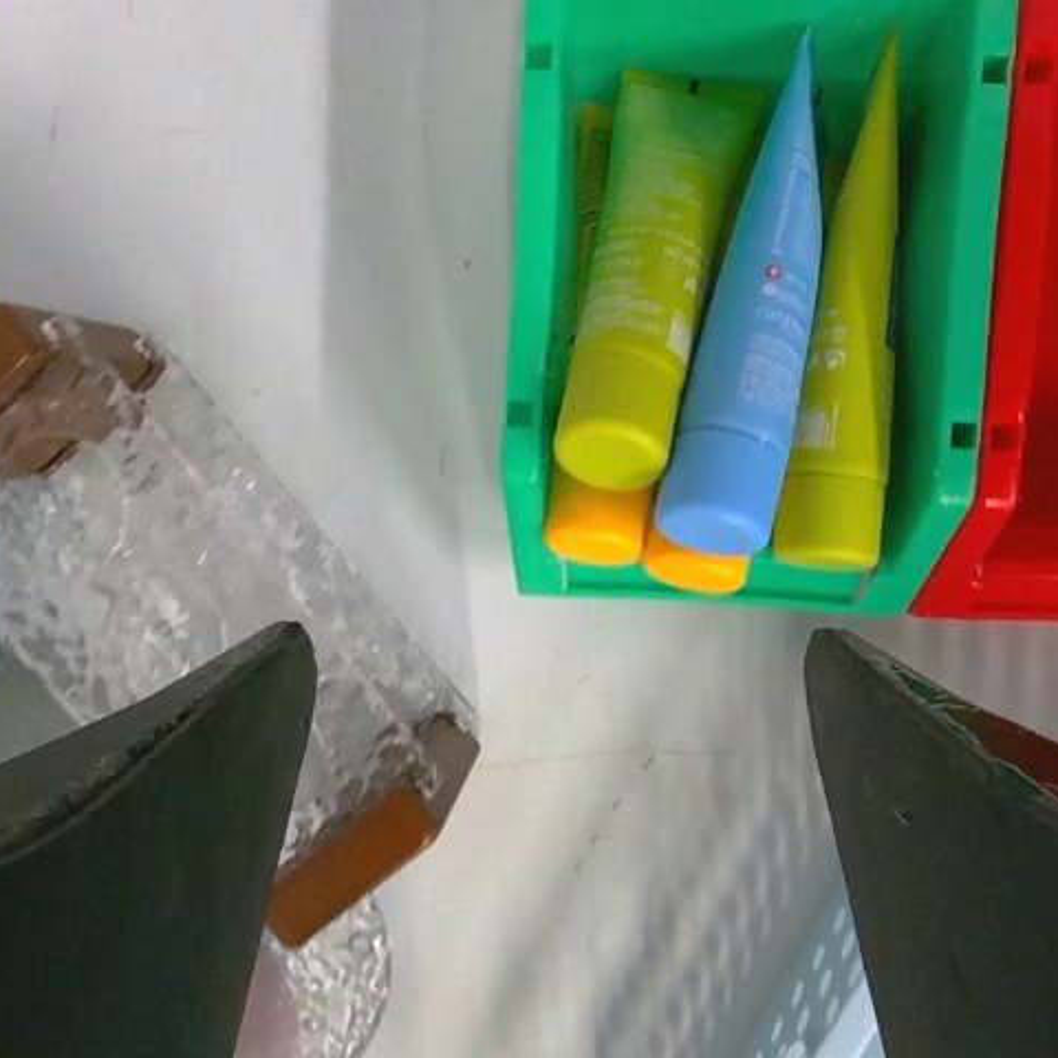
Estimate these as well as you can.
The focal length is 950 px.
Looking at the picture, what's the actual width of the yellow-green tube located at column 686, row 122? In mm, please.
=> 31mm or so.
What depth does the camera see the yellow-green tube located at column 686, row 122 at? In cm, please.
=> 28.7cm or so.
